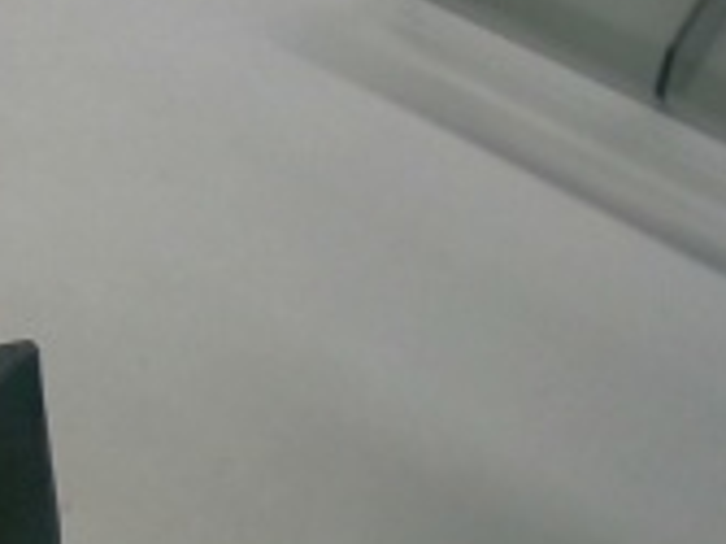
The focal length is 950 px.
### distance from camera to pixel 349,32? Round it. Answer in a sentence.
Pixel 349,32 appears at a camera distance of 20 centimetres.

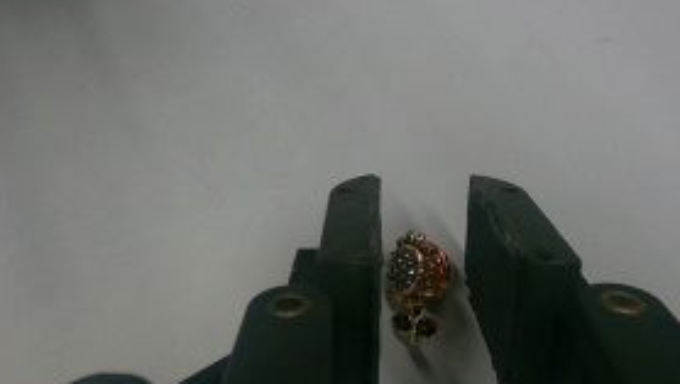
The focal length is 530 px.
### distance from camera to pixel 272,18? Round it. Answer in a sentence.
Pixel 272,18 appears at a camera distance of 15 centimetres.

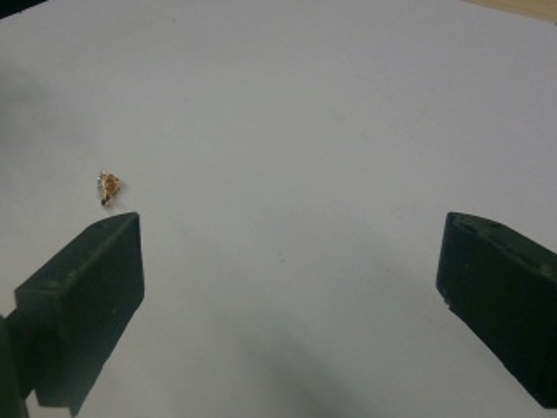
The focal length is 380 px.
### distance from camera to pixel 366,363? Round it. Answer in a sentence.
Pixel 366,363 appears at a camera distance of 15 centimetres.

